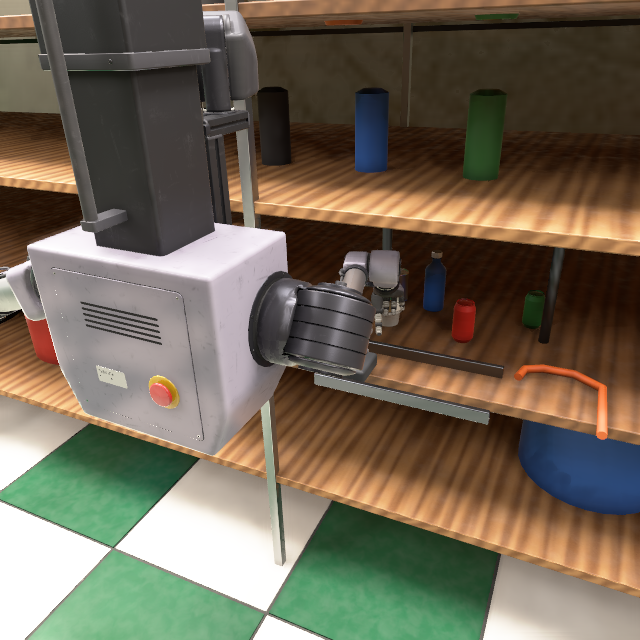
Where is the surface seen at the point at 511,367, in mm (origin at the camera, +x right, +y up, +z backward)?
(469, -116, -1378)

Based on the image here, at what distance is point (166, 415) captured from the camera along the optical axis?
72.5 centimetres

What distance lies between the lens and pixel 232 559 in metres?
1.865

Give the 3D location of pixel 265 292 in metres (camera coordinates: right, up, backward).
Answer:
(-0.069, 0.035, -0.708)

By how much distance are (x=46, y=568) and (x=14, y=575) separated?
0.318ft

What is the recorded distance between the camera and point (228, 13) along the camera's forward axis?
77.5 centimetres

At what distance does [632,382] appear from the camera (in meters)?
1.307

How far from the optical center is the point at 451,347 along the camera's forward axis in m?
1.473

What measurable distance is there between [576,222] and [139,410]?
87.3cm

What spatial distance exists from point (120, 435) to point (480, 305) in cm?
165.6

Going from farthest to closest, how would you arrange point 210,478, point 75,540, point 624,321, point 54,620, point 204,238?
point 210,478, point 75,540, point 54,620, point 624,321, point 204,238

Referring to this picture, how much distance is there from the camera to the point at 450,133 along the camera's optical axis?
2091 millimetres

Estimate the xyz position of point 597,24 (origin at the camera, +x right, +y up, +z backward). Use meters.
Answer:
(0.924, 0.984, -1.874)

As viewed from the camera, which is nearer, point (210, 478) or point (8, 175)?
point (8, 175)

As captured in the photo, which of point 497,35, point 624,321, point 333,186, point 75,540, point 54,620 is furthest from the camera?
point 497,35

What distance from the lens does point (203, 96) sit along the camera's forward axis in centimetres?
77.9

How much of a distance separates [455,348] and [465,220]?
17.44 inches

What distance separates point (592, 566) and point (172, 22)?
56.53 inches

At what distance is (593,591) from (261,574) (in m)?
1.030

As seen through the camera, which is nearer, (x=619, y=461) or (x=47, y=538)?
(x=619, y=461)

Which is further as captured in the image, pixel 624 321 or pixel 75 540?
pixel 75 540

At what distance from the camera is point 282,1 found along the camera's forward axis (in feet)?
3.538

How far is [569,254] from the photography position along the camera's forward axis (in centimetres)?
205.7
